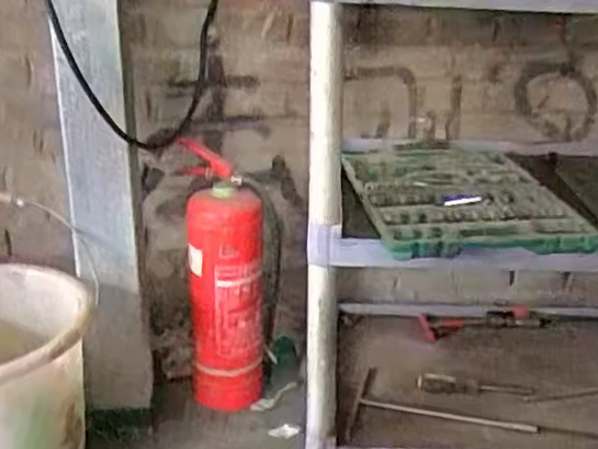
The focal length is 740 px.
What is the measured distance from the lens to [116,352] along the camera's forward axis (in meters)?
1.210

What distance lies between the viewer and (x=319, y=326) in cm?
98.6

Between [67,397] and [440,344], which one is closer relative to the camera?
[67,397]

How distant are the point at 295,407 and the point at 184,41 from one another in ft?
2.191

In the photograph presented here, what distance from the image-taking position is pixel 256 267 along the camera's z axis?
4.049 feet

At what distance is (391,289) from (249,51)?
0.552 meters

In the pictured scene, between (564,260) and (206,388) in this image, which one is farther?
(206,388)

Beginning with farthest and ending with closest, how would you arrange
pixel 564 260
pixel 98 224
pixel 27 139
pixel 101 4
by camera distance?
1. pixel 27 139
2. pixel 98 224
3. pixel 101 4
4. pixel 564 260

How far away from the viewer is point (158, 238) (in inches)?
54.04

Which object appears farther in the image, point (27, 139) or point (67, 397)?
point (27, 139)

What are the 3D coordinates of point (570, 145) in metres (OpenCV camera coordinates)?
(0.467, -0.136, 1.265)

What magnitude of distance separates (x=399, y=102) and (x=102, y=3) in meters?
0.526

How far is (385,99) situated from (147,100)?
406 millimetres

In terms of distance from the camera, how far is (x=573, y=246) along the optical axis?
888 millimetres

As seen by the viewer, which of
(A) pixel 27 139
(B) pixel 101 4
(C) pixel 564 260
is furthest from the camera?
(A) pixel 27 139

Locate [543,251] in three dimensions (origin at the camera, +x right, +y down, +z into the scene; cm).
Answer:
(29.7, 3.3, 89.2)

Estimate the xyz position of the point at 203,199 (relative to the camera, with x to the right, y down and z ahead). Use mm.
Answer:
(-149, -39, 1157)

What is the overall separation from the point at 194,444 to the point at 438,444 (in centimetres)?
41.2

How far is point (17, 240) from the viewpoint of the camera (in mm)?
1298

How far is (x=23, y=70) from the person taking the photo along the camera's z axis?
1.178 metres

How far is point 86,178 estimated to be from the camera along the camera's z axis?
1087 millimetres

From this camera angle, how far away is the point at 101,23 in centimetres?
101.7

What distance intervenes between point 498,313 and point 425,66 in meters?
0.482
